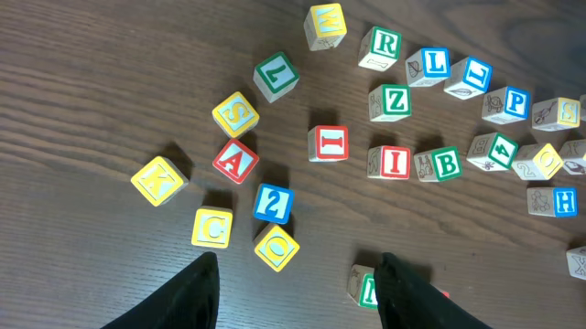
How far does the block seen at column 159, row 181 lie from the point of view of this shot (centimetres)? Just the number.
23.8

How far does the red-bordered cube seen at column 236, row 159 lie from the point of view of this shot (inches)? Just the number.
9.9

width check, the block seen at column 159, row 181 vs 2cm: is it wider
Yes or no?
yes

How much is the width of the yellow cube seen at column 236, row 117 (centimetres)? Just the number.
3.1

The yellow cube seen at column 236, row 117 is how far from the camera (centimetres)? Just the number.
25.3

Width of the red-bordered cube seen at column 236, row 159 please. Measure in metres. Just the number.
0.030

